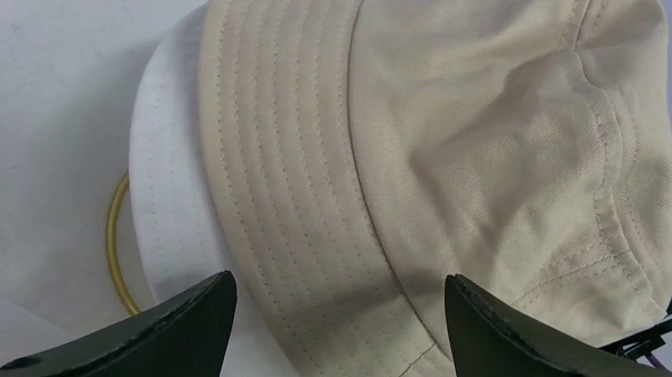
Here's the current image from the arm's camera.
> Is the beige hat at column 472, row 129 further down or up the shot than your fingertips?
Up.
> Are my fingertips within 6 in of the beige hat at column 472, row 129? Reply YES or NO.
YES.
